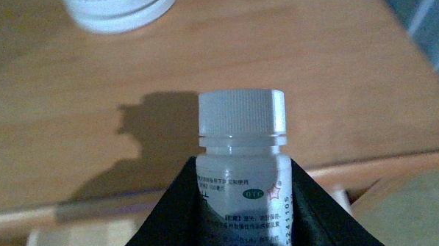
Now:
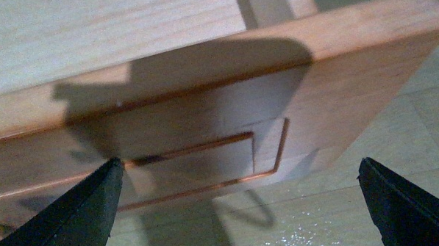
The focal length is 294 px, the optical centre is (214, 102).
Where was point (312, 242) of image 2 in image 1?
out of view
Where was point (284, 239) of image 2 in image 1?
out of view
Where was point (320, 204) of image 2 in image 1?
out of view
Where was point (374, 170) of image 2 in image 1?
on the gripper
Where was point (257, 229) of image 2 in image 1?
out of view
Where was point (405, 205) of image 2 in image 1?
on the gripper
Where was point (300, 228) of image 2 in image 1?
out of view
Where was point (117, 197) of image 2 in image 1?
on the gripper
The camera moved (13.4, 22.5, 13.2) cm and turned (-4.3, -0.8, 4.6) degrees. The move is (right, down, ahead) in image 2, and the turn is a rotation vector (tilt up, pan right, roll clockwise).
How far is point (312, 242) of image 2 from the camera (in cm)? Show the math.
In image 1: out of view, so can't triangulate
Depth by eye ≈ 41.7 cm
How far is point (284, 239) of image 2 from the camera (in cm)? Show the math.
In image 1: out of view, so can't triangulate
Depth by eye ≈ 42.3 cm
